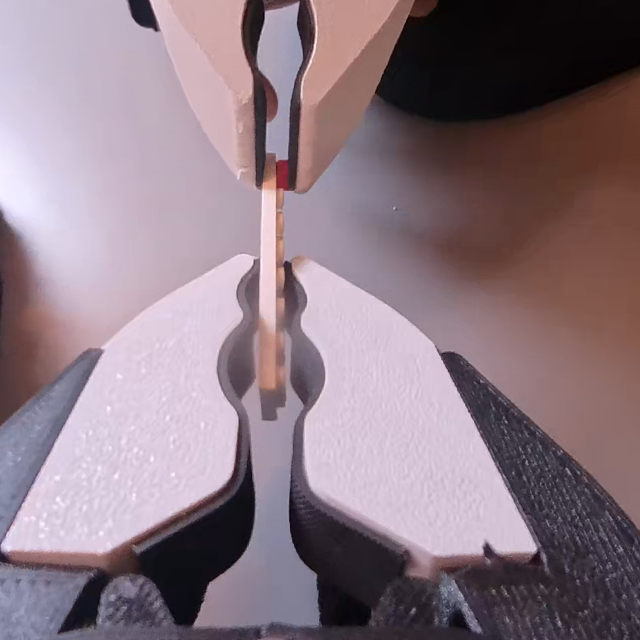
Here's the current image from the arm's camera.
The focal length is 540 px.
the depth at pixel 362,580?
72mm

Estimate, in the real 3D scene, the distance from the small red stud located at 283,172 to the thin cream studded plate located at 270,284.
33mm

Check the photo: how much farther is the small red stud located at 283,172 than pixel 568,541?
63mm

